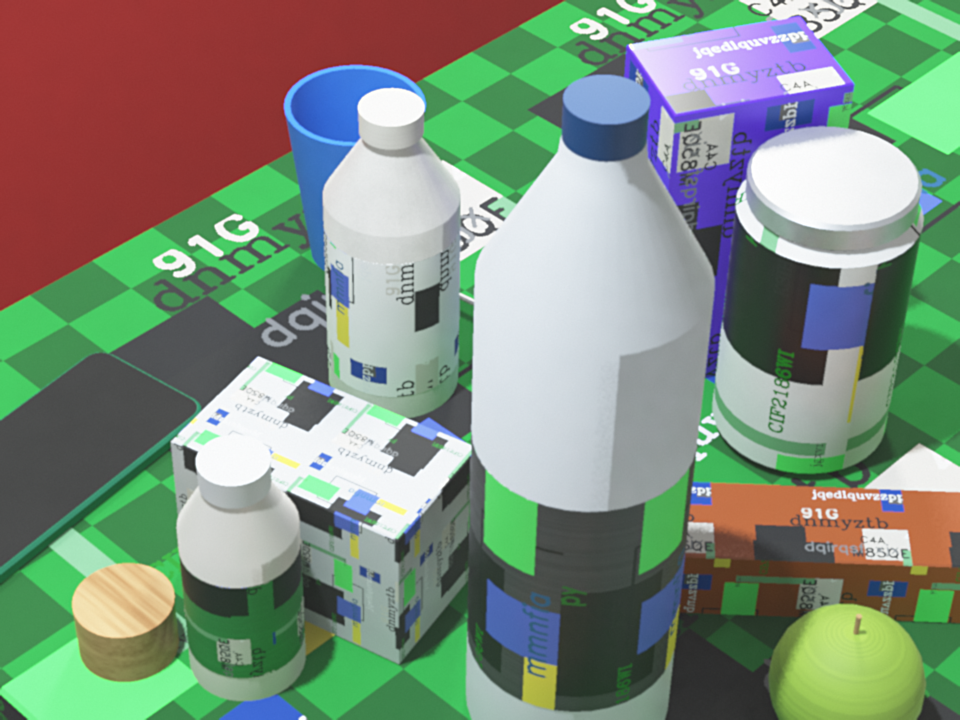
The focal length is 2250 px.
**Question:** What's the camera's distance to the bottle at 584,427? Roughly is fine.
**Answer:** Around 81 centimetres.

**Question:** Compute the norm of the vector from pixel 659,393 to the jar at 816,298. Roughly is fine.
**Answer:** Around 22 centimetres.

**Question:** Please determine how far apart pixel 525,186 and the box at 351,501 are. Roughly is fine.
**Answer:** Around 35 centimetres.

**Question:** Find the depth of the jar at 816,298. Roughly is fine.
**Answer:** Around 101 centimetres.

**Question:** Is pixel 469,415 more in the foreground than the box at 351,501? (yes/no)
**Answer:** No.

**Question:** What's the 3D distance pixel 779,454 to the bottle at 584,427? Roughly is fine.
**Answer:** Around 28 centimetres.

**Question:** Checking: how far is pixel 659,393 from my camera right now? Roughly is fine.
**Answer:** Around 81 centimetres.

